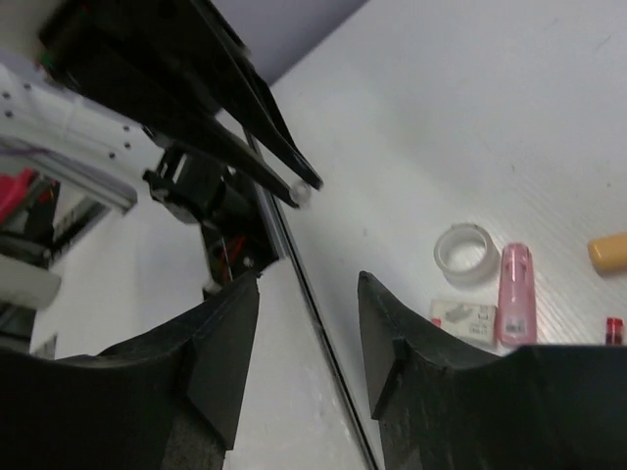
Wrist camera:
So how far away from us is pixel (446, 243) in this picture? Use metres. Use a full sentence.
Answer: Judging by eye, pixel (446, 243) is 0.356 metres from the camera.
So how far away from us is pixel (115, 73) in this picture? Use metres. Use a full sentence.
Answer: Judging by eye, pixel (115, 73) is 0.151 metres from the camera.
So how far away from us is pixel (11, 292) in this picture? Use metres. Use a full sentence.
Answer: Judging by eye, pixel (11, 292) is 0.729 metres from the camera.
So how far away from us is pixel (192, 199) in this picture? Use metres. Use a full sentence.
Answer: Judging by eye, pixel (192, 199) is 0.435 metres from the camera.
So how far away from us is pixel (19, 135) in this picture? Use metres. Use a full sentence.
Answer: Judging by eye, pixel (19, 135) is 0.396 metres from the camera.
So how far away from us is pixel (482, 84) in this picture? Use metres. Use a full sentence.
Answer: Judging by eye, pixel (482, 84) is 0.427 metres from the camera.
